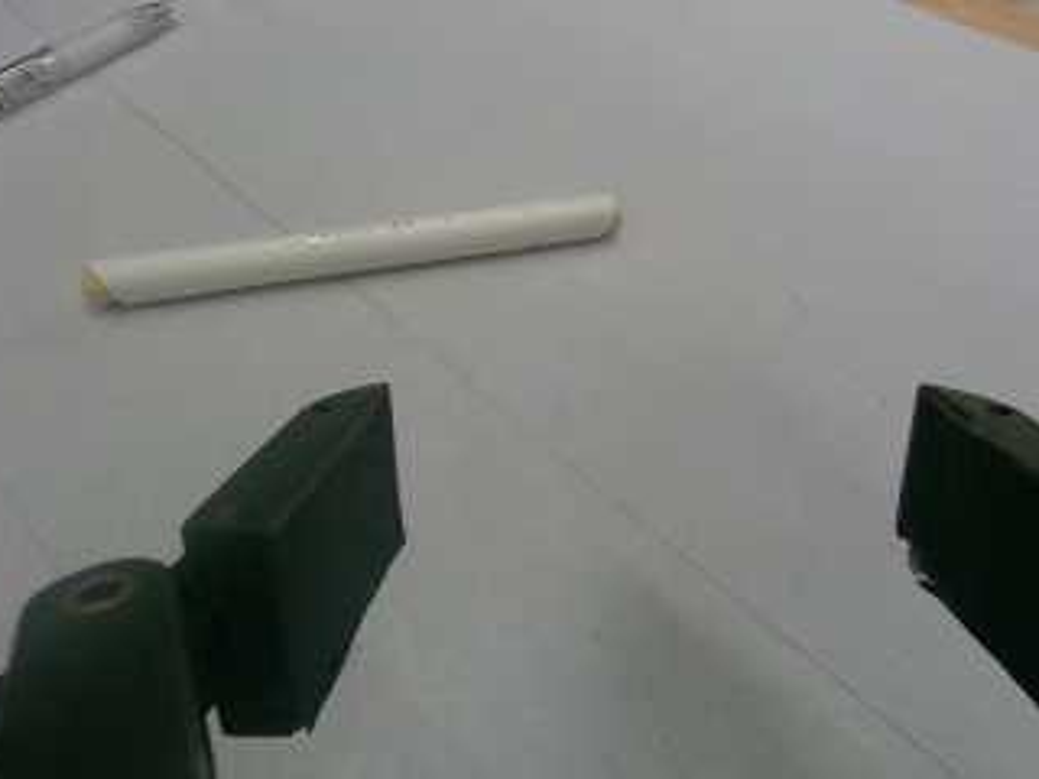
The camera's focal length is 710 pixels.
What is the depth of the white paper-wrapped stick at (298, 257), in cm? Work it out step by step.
Actual size ≈ 14.8 cm
Edges: (82, 287), (623, 213)
Size in the image = √((623 - 82)² + (287 - 213)²) = 546 px
Distance = focal length · actual size / size in the image = 710 · 14.8 / 546 = 19.2 cm
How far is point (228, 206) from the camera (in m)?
0.220
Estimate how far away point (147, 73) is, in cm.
26.5
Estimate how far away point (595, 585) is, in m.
0.149
